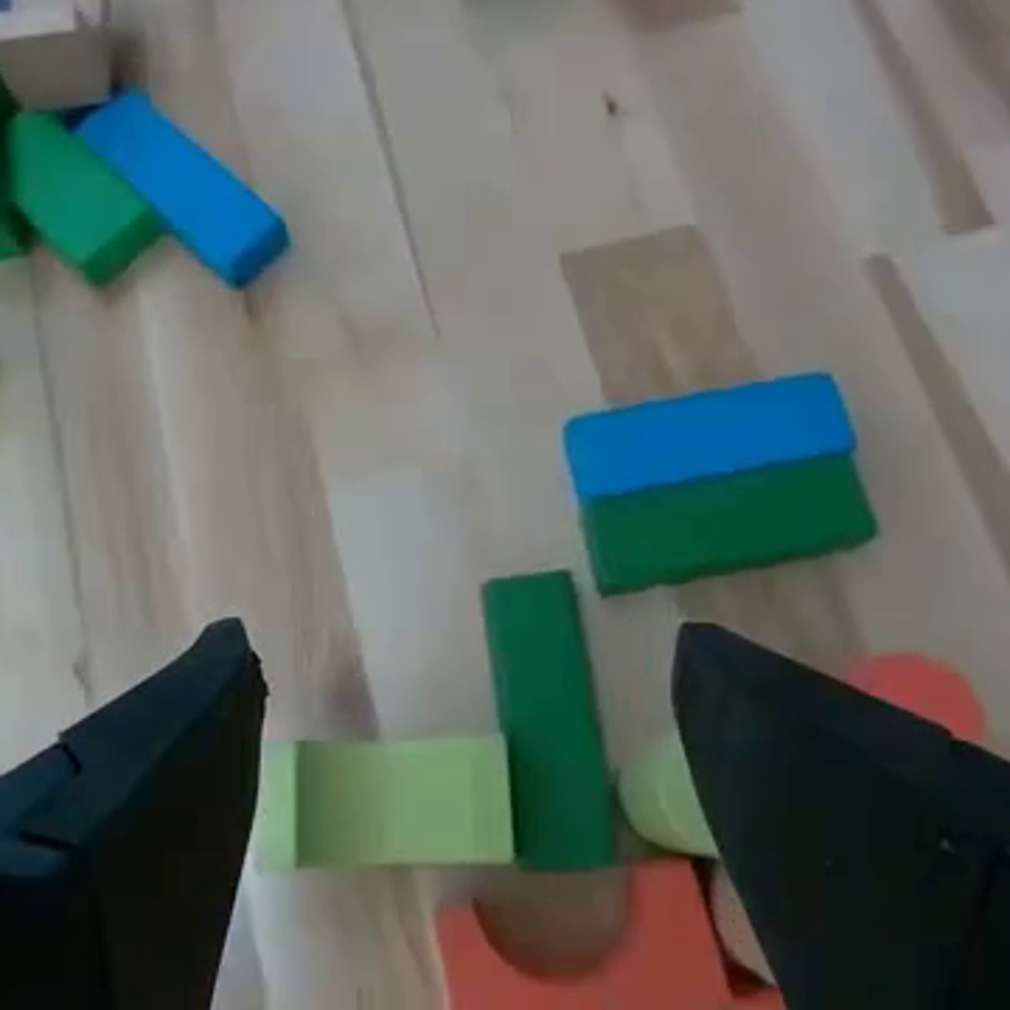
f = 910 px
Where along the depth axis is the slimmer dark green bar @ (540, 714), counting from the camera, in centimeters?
approx. 23.3 cm
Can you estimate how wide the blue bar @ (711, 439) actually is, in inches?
approx. 0.9 in
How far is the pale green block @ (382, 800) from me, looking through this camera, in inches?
approx. 9.1 in
